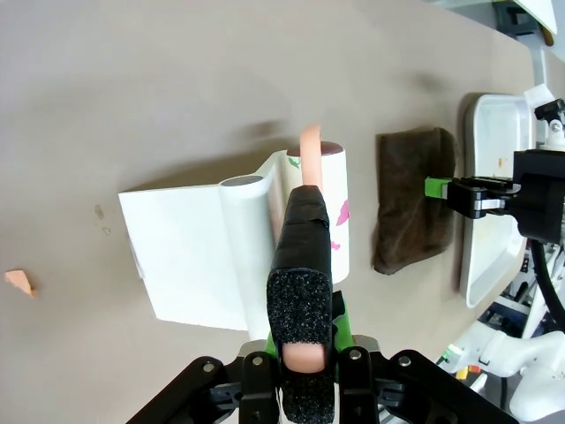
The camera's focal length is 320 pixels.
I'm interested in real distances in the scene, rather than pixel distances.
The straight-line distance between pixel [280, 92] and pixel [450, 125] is 0.266 m.
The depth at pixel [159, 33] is 0.188 m.
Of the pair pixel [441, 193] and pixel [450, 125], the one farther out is pixel [450, 125].
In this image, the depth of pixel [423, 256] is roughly 0.377 m.
